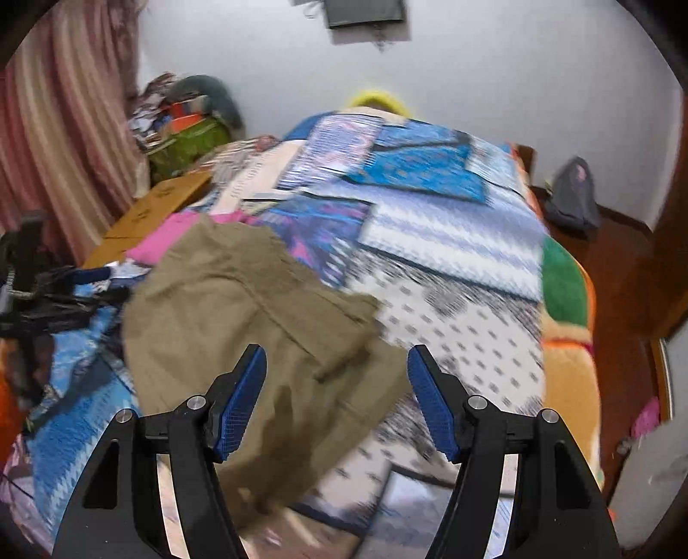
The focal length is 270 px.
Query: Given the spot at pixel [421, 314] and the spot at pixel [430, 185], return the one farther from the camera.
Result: the spot at pixel [430, 185]
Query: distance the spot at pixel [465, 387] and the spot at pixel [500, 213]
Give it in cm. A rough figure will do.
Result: approx. 22 cm
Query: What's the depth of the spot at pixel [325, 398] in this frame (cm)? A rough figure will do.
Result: approx. 18 cm
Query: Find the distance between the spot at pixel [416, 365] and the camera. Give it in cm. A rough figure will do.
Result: approx. 10 cm
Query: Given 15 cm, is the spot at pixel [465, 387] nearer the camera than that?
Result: no
